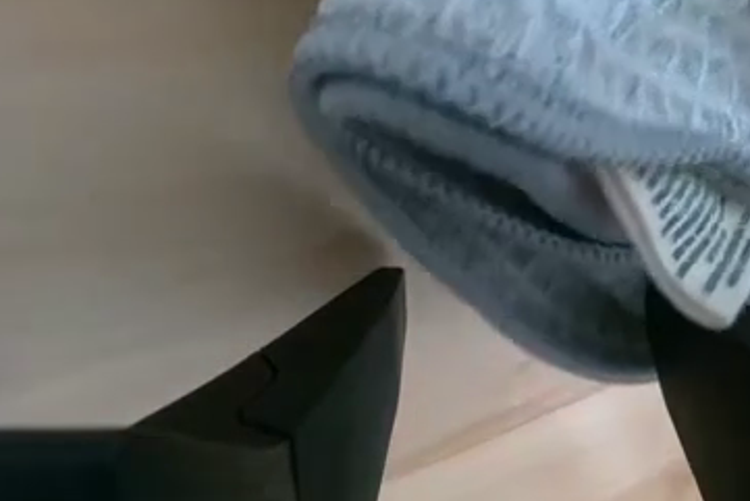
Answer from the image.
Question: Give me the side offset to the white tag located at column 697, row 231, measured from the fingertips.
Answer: Around 18 mm to the right.

